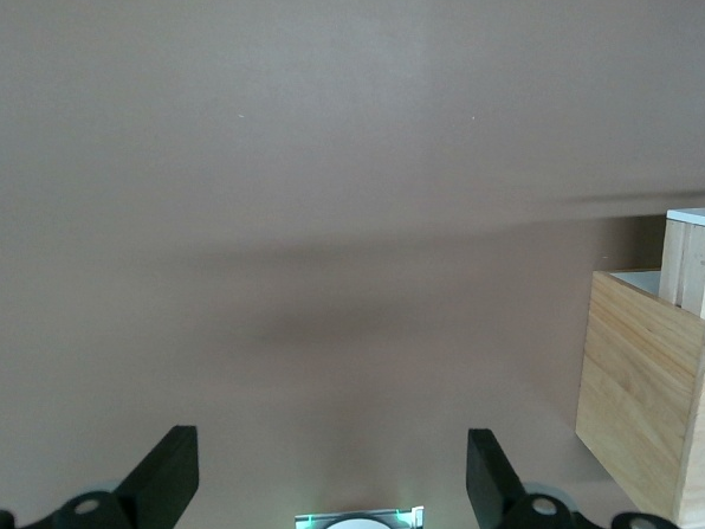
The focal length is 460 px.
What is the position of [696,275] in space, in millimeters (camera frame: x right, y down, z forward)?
(340, 11, 441)

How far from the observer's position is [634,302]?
0.531 meters

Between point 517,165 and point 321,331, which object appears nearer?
point 517,165

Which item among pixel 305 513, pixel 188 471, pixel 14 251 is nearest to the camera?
pixel 188 471

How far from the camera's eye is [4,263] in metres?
0.567

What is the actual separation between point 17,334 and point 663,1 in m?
0.892

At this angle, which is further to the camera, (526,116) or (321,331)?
(321,331)

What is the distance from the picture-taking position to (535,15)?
0.524 metres

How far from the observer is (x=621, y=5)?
1.723ft

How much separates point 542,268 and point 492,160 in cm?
16.2

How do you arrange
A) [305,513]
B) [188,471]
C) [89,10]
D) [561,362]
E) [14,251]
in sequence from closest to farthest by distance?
1. [188,471]
2. [89,10]
3. [14,251]
4. [561,362]
5. [305,513]

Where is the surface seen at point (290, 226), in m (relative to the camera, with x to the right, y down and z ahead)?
(-0.077, -0.047, 0.574)

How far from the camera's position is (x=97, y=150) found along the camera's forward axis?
538mm

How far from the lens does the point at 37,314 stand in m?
0.587

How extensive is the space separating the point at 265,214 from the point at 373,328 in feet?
0.674

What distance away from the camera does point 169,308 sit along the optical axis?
59.5cm

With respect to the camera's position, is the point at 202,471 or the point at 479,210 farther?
the point at 202,471

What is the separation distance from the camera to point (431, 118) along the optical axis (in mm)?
549

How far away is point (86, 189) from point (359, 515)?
0.591 m

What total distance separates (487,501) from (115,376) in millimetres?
614

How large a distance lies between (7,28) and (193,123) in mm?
210

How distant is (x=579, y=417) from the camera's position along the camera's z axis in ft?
2.188

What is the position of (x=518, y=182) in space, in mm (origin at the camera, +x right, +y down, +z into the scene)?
(211, -104, 575)
